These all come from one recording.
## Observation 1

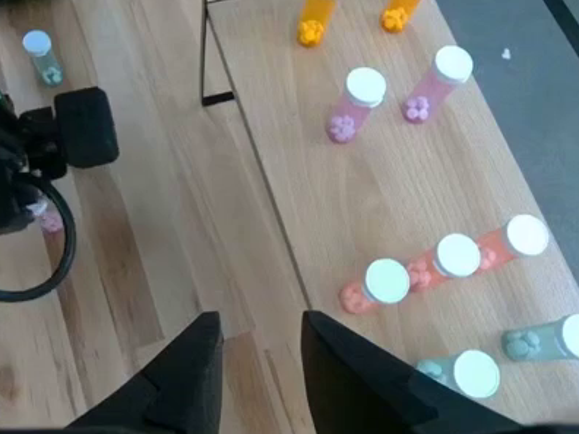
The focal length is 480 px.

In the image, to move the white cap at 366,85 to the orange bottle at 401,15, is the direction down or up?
up
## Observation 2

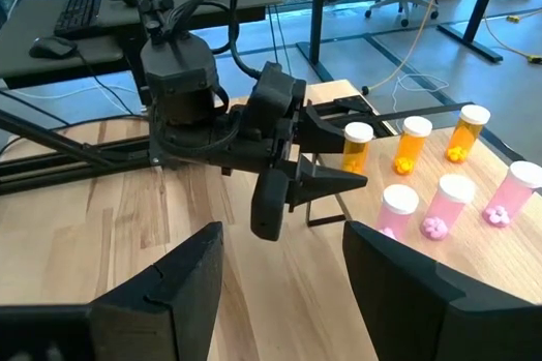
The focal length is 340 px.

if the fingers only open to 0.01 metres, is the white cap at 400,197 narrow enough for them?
no
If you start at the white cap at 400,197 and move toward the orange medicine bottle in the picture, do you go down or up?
up
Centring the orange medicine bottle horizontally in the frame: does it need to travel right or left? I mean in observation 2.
left
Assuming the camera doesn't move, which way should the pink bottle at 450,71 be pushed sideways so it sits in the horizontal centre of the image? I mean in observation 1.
left
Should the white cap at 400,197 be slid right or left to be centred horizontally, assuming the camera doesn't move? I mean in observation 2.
left
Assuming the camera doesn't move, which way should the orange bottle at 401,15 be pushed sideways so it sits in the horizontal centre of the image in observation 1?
left
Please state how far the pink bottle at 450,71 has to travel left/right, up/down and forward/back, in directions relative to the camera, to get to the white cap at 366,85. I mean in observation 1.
left by 0.06 metres; down by 0.01 metres; back by 0.01 metres
